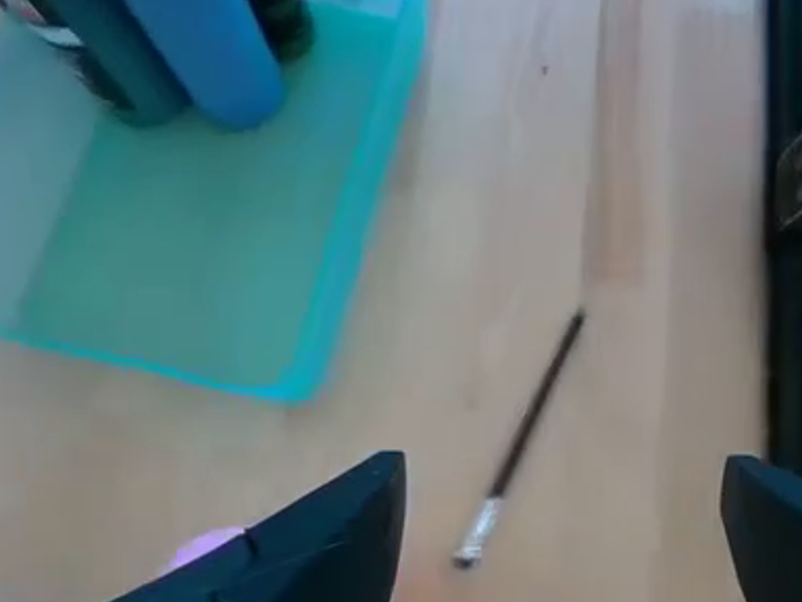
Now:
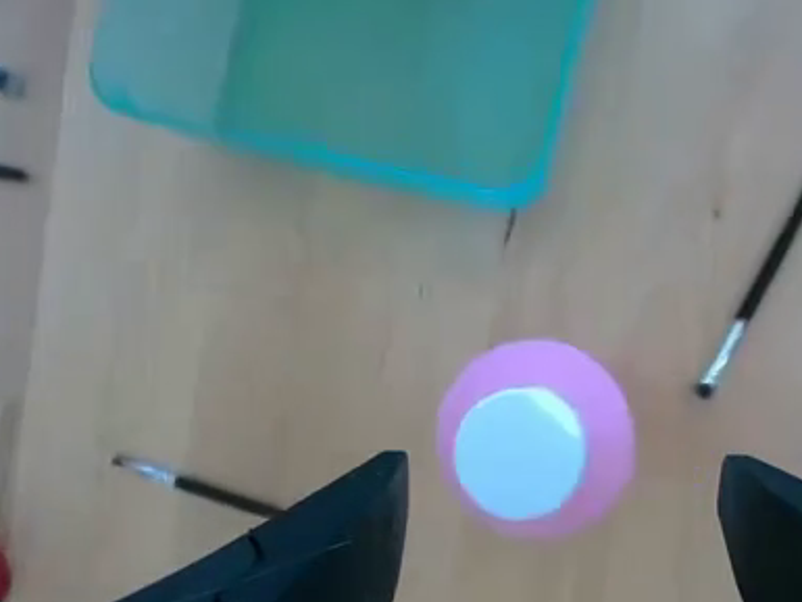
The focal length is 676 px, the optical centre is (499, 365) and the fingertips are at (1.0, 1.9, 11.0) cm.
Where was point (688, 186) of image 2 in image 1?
[446, 382]
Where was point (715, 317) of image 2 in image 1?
[471, 496]
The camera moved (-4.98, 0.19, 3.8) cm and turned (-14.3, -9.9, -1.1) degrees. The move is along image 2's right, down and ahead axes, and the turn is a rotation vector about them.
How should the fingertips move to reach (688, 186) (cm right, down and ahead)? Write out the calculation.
Match in image 1: (446, 382)
Lens distortion: small
With the camera's turn undone = (446, 382) rotated by (14.3, 9.9, 1.1) degrees = (565, 210)
Disparity in x = 565 − 688 = -123 px
Pixels from centre = 565 − 499 = 66 px
Depth = (focal length × move right − pixels from centre × move ahead) ÷ disparity = (676 × (-4.98) − 66 × 3.8) ÷ (-123) = (-3366.48 − 250.8) ÷ (-123) = -3617.28 ÷ (-123) = 29.4 cm
Right of the camera = (x − centre x) × depth ÷ focal length = (688 − 499) × 29.4 ÷ 676 = 8.2 cm
Down from the camera = (y − centre y) × depth ÷ focal length = (186 − 365) × 29.4 ÷ 676 = -7.8 cm
Offset = (right, down, depth) − fingertips = (8.2, -7.8, 29.4) − (1.0, 1.9, 11.0) = (7.2, -9.7, 18.4) cm
Between the fingers? no
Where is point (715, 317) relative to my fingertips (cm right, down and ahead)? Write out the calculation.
Match in image 1: (471, 496)
Lens distortion: small
With the camera's turn undone = (471, 496) rotated by (14.3, 9.9, 1.1) degrees = (588, 326)
Disparity in x = 588 − 715 = -127 px
Pixels from centre = 588 − 499 = 89 px
Depth = (focal length × move right − pixels from centre × move ahead) ÷ disparity = (676 × (-4.98) − 89 × 3.8) ÷ (-127) = (-3366.48 − 338.2) ÷ (-127) = -3704.68 ÷ (-127) = 29.2 cm
Right of the camera = (x − centre x) × depth ÷ focal length = (715 − 499) × 29.2 ÷ 676 = 9.3 cm
Down from the camera = (y − centre y) × depth ÷ focal length = (317 − 365) × 29.2 ÷ 676 = -2.1 cm
Offset = (right, down, depth) − fingertips = (9.3, -2.1, 29.2) − (1.0, 1.9, 11.0) = (8.3, -4.0, 18.2) cm
Between the fingers? no
